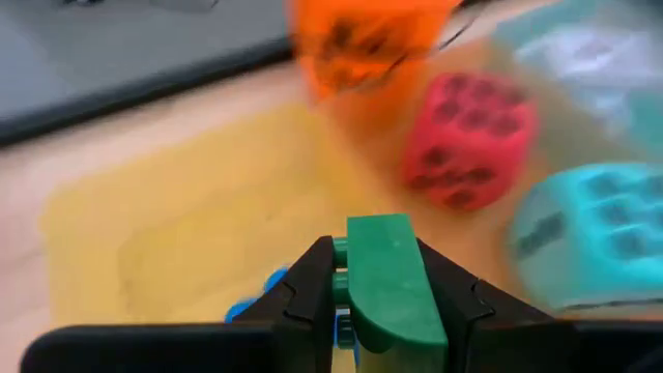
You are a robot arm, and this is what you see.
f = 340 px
how far is the spot at (242, 236) from the spot at (309, 63) in real life
Report lengths in inches.
6.4 in
Give the depth of the spot at (309, 63) relative to the camera. Report lengths in inches.
11.9 in
The spot at (242, 236) is less than 20 in from camera, true?
Yep
How far away from the viewer does the spot at (251, 293) sit? Report lengths in inches.
9.5 in
Is the spot at (409, 317) at less than 1 in from the camera?
Nope
